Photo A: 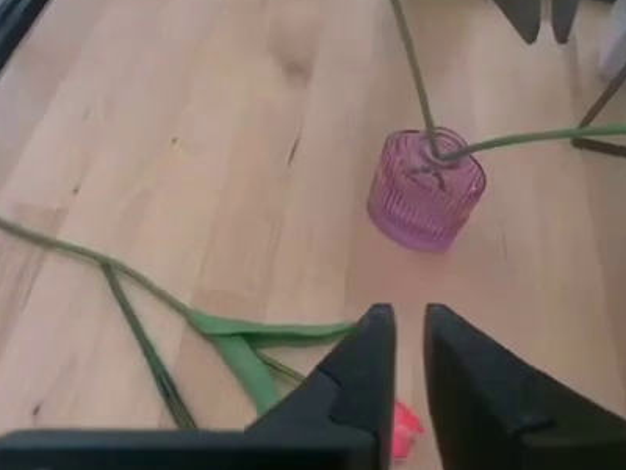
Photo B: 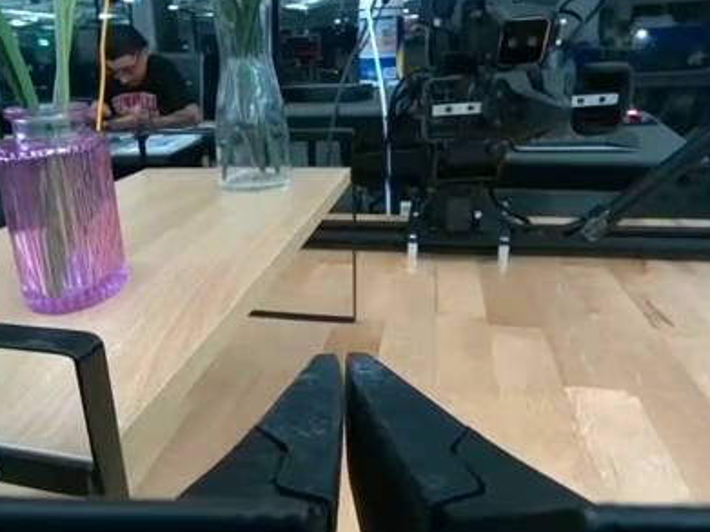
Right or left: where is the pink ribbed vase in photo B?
left

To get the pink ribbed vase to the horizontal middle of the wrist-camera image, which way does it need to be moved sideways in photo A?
left

